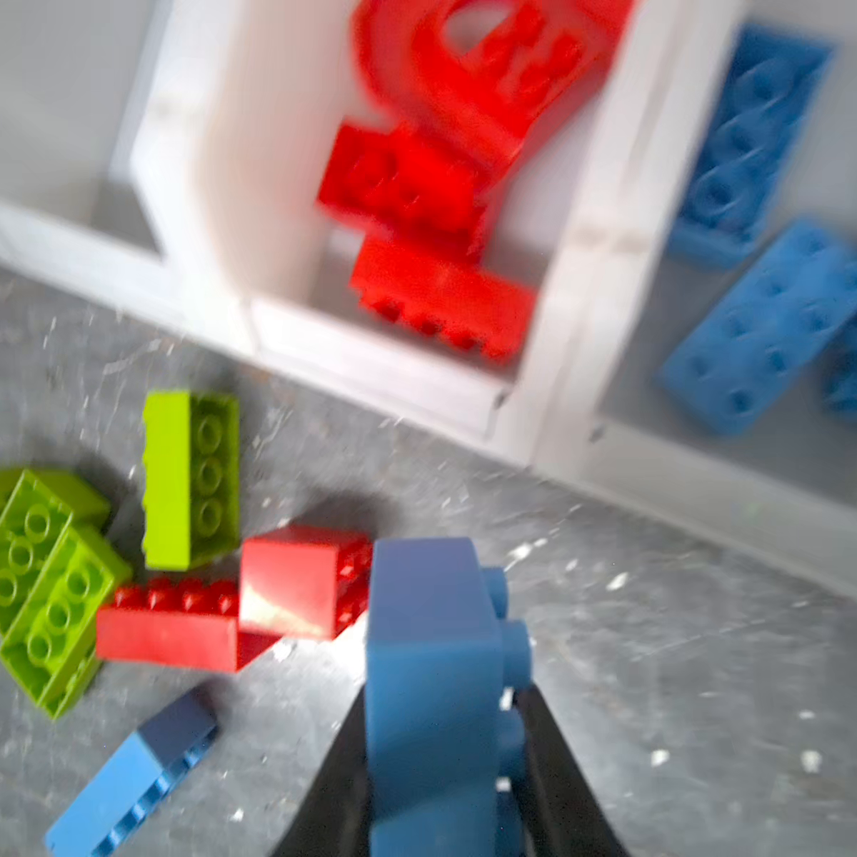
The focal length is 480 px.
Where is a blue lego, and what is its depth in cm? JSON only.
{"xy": [158, 754], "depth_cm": 19.0}
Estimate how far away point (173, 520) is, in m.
0.185
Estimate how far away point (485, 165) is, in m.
0.155
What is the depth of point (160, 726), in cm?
19.9
